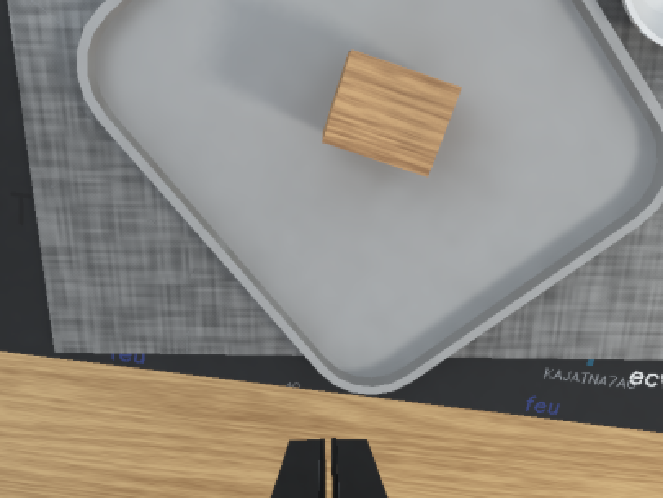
Please tell me the depth of the tray at [338, 226] as seen from the camera. A rough figure will do.
405mm.
What's the as-the-crow-flies distance from the tray at [338, 226] to the block at [389, 113]? A rough figure will do.
99mm.
Which object lies further away from the lens, point [250, 239] or the block at [389, 113]?
Point [250, 239].
Does point [67, 17] appear deeper in the image than point [654, 440]?
No.
What distance separates point [516, 381] from the camera? A rough figure will do.
442mm.
